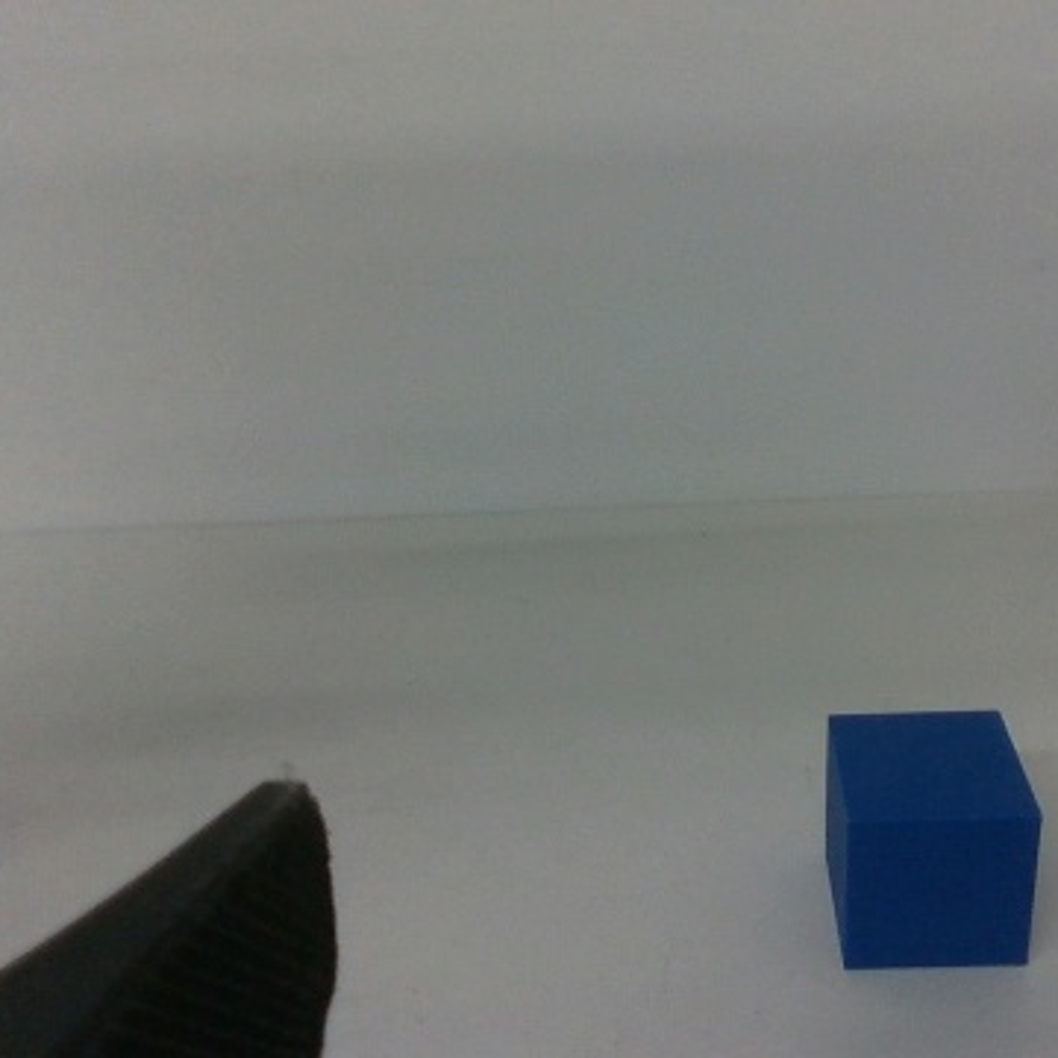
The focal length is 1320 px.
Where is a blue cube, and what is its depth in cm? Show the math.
Pixel: (930, 839)
Opposite edges: (934, 712), (934, 965)
Size in pixels = 965 - 712 = 253 px
Actual size ≈ 6.8 cm
Depth = focal length * actual size / size in pixels = 1320 * 6.8 / 253 = 35.5 cm
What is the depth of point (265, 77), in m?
0.570
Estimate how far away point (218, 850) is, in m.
0.101
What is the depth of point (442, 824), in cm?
43.2
